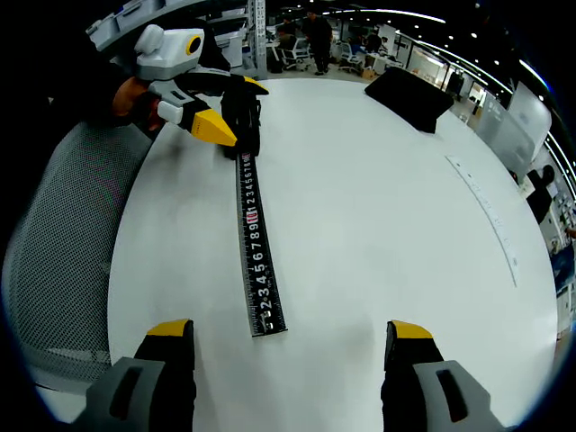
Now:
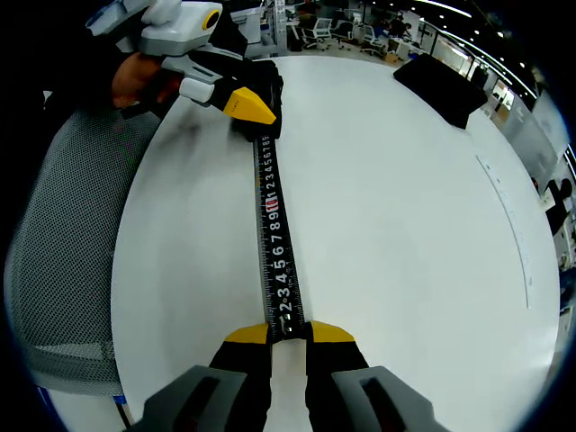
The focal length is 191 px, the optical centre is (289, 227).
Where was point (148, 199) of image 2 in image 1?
[142, 213]
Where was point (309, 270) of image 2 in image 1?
[286, 270]
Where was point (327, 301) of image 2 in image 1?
[304, 296]
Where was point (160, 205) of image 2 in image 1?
[153, 218]
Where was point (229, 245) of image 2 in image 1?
[216, 251]
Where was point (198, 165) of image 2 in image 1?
[187, 182]
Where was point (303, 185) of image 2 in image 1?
[280, 197]
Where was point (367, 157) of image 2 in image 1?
[339, 169]
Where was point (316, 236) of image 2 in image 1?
[292, 240]
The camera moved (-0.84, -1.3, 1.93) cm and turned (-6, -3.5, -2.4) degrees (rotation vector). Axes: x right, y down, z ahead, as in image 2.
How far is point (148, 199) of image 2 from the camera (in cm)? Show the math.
In image 1: (142, 213)
Lens distortion: too large to triangulate
Depth by eye ≈ 17.8 cm
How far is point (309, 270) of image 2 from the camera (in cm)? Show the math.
In image 1: (286, 270)
Lens distortion: small
Without the rotation = (286, 270) rotated by (6, 3.5, 2.4) degrees = (296, 249)
Disparity in y = 249 - 270 = -21 px
Pixels from centre = 249 - 227 = 22 px
Depth = (focal length · move down - pixels from centre · move ahead) / disparity = (191 · (-1.3) - 22 · 1.93) / (-21) = (-248.3 - 42.46) / (-21) = -290.76 / (-21) = 13.8 cm
